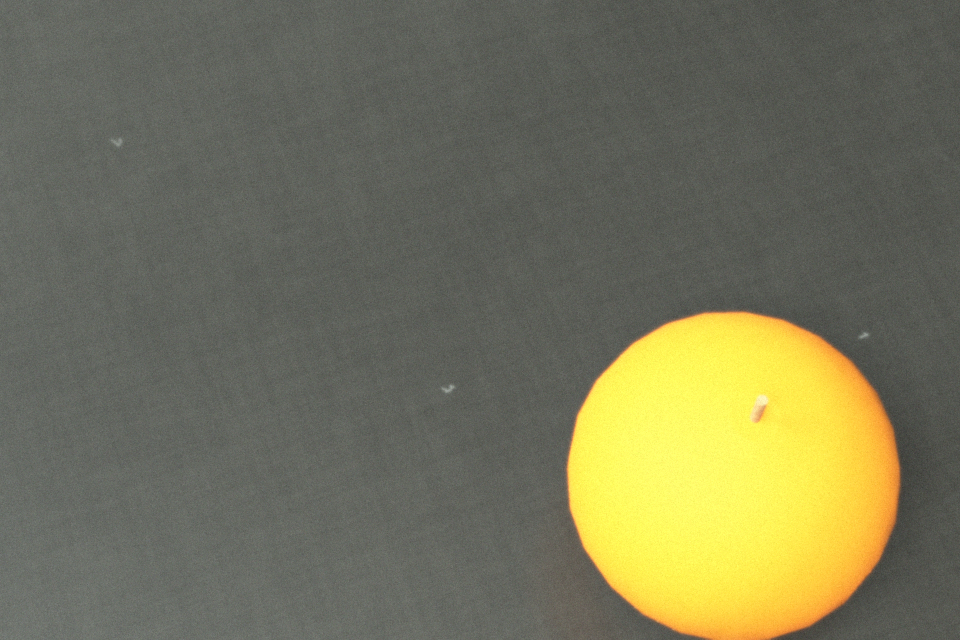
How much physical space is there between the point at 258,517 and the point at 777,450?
14.4 centimetres

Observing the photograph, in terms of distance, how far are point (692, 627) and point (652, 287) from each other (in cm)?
11.4

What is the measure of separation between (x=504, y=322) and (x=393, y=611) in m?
0.09

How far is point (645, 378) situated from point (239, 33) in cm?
19.0

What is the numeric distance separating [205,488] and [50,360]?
0.190 ft

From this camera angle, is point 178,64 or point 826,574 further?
point 178,64

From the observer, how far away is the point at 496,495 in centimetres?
46.1

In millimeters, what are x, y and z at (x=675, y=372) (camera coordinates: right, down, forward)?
(45, 12, 401)

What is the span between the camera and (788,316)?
484 mm

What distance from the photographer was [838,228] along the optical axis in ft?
1.63

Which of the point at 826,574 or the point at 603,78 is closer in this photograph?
the point at 826,574

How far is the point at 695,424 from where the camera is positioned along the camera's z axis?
15.45 inches

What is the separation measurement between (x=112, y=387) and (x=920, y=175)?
237mm

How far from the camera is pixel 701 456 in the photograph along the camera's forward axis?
1.278ft

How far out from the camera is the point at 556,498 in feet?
1.51

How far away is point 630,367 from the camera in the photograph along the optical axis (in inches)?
16.17

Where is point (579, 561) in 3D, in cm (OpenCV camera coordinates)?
(2.6, 6.3, 45.3)

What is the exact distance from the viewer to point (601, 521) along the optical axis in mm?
404

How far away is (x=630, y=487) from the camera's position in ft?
1.30

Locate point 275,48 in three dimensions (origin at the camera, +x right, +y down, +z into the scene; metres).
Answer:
(-0.061, -0.081, 0.521)
